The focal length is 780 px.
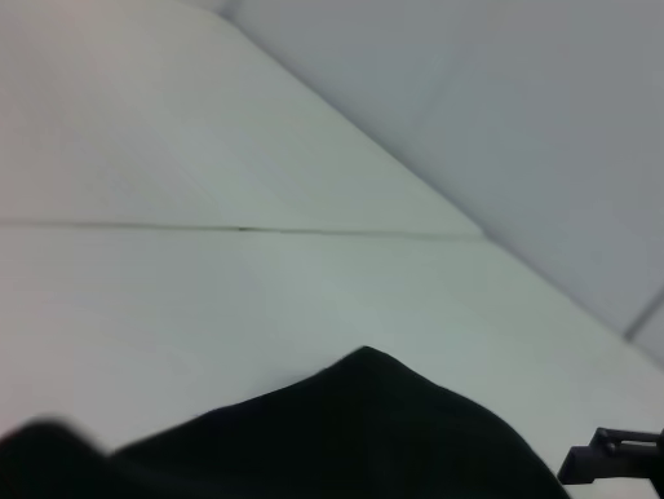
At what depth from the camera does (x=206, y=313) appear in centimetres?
47.0

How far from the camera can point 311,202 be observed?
2.446 ft

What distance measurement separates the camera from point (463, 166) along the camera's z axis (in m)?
1.024

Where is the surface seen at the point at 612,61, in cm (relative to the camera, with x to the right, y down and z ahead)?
(31.9, -21.3, 91.9)

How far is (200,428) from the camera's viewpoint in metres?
0.364

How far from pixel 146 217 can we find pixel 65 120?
124 mm

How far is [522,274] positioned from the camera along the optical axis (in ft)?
3.036

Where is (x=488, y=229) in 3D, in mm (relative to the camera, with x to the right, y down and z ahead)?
(199, -25, 1005)

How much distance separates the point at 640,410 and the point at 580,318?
0.586 ft

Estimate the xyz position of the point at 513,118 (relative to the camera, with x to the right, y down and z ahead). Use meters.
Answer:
(0.223, -0.161, 0.986)

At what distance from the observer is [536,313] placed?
2.706 feet

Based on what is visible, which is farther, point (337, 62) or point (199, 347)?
point (337, 62)

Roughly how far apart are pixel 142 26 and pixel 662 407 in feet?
2.317

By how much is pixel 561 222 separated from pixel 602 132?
0.113 meters

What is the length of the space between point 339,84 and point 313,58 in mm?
61

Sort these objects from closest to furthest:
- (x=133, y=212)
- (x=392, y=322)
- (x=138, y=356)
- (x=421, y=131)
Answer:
(x=138, y=356) < (x=133, y=212) < (x=392, y=322) < (x=421, y=131)

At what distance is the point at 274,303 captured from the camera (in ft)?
1.735

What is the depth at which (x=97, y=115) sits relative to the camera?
0.638m

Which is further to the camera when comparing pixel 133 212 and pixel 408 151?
pixel 408 151

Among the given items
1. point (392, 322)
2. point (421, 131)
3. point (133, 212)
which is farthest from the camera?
point (421, 131)

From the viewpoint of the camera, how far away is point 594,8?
36.58 inches

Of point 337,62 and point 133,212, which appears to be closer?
point 133,212

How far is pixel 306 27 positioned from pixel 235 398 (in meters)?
0.848
